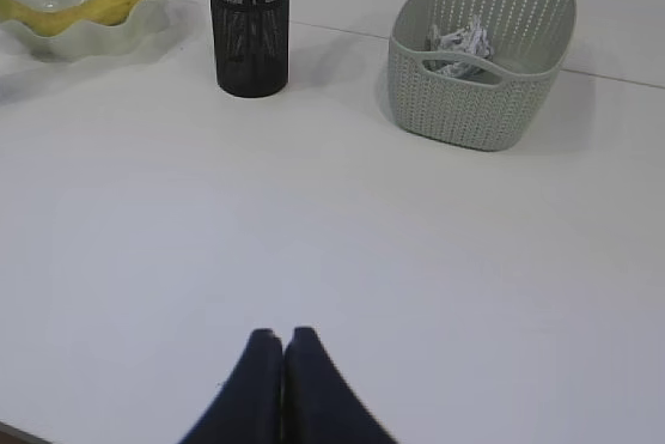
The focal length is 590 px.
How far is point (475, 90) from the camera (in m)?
0.507
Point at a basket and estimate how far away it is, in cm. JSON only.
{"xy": [486, 110], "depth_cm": 52.0}
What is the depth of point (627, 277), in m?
0.448
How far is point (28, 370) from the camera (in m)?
0.393
